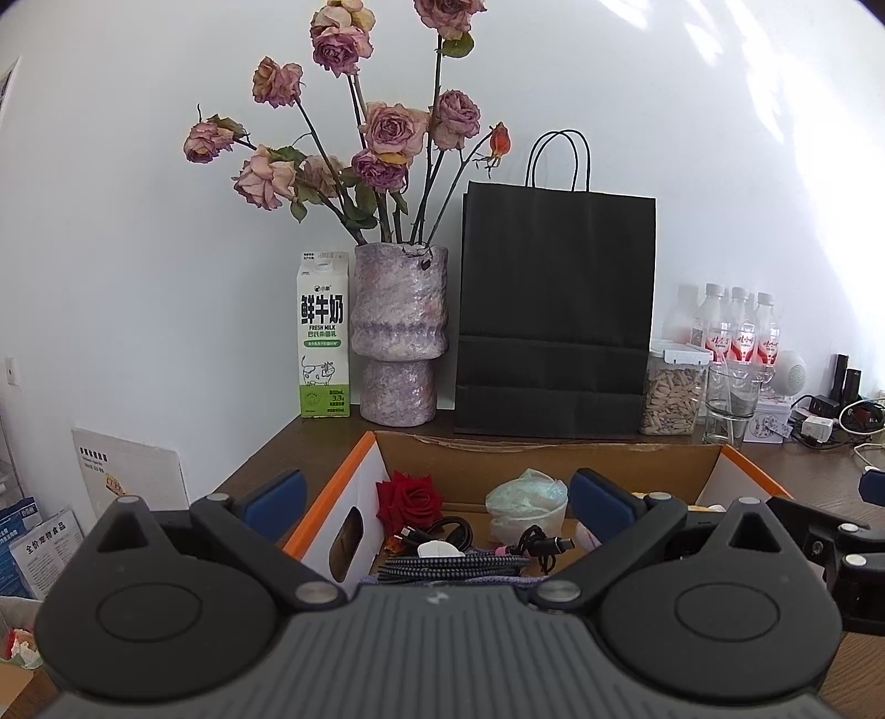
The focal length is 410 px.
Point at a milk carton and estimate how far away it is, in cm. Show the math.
Location: (325, 338)
Opposite edges: (323, 251), (324, 416)
Size in pixels = √((324 − 323)² + (416 − 251)²) = 165 px
Actual size ≈ 23.5 cm
Depth = focal length × actual size / size in pixels = 410 × 23.5 / 165 = 58.4 cm
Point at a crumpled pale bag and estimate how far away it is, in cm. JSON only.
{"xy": [529, 501], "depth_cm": 27.2}
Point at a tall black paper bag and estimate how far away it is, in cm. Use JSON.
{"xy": [556, 310], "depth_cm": 50.6}
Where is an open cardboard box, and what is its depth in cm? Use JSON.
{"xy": [553, 459], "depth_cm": 33.3}
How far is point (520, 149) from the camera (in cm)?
55.7
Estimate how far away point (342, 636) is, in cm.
4.8
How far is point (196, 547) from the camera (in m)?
0.080
